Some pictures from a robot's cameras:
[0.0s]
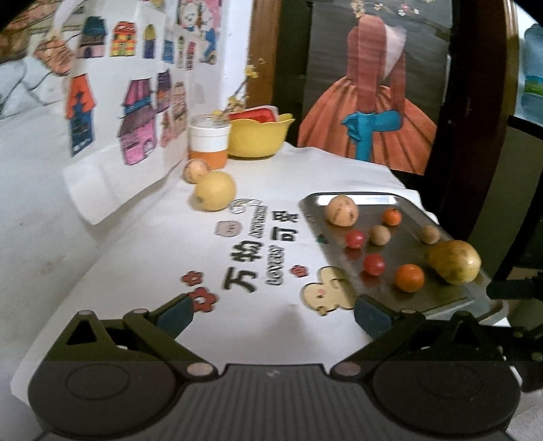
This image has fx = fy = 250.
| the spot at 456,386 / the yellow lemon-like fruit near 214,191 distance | 32cm |
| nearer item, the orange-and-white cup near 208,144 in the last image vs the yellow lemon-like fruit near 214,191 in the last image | the yellow lemon-like fruit |
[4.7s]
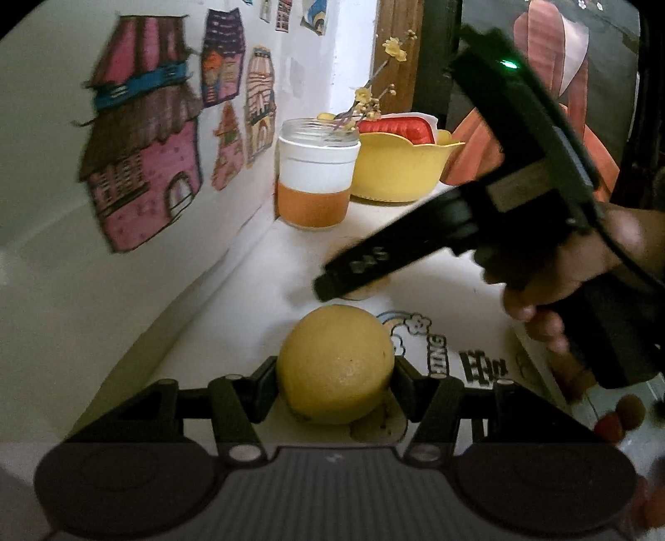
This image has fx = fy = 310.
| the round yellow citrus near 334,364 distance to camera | 12cm |
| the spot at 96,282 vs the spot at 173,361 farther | the spot at 173,361 |
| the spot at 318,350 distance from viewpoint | 12cm |
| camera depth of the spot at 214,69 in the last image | 13cm |
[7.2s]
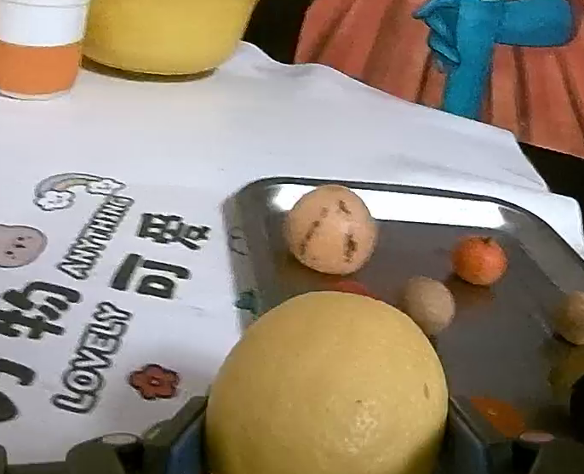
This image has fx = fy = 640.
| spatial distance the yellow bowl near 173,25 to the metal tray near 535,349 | 38cm |
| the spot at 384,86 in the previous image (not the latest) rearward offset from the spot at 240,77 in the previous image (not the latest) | 28cm |
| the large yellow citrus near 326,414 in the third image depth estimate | 12cm |
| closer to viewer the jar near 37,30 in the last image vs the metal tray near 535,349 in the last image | the metal tray |
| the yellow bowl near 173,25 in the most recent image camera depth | 50cm |
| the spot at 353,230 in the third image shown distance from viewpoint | 30cm |
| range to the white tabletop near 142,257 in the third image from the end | 25cm |
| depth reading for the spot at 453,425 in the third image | 12cm |
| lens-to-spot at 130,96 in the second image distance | 9cm |
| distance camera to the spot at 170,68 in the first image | 30cm |
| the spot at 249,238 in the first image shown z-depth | 30cm |
